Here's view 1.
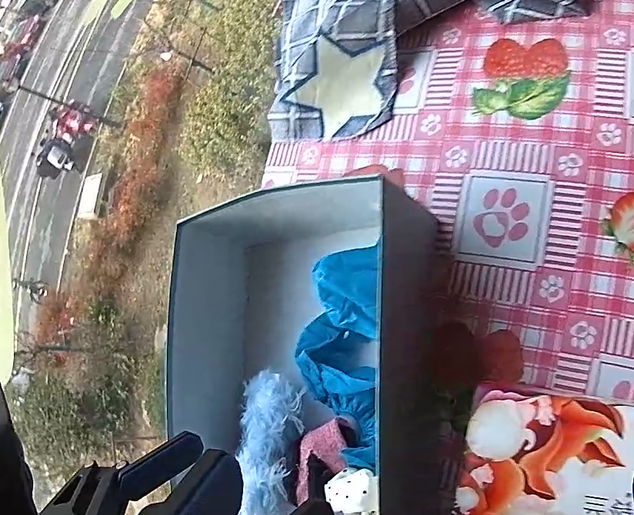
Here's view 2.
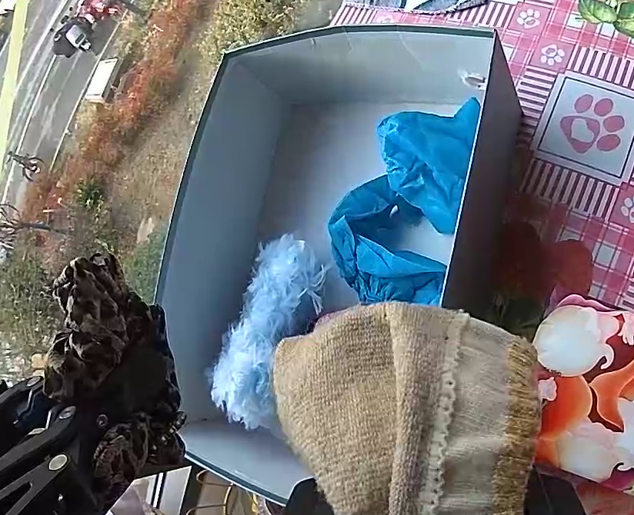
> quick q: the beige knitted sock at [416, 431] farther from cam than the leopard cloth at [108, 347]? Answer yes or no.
no
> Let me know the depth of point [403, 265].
It's about 11.9 inches away.
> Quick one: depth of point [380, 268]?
The camera is 12.2 inches from point [380, 268].
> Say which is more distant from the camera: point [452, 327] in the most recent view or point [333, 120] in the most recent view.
Point [333, 120] in the most recent view sits farther back.
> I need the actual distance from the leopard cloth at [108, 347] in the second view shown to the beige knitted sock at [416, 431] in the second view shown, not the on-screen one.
Around 4.7 inches.
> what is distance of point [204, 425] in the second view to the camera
Point [204, 425] in the second view sits about 13.9 inches away.
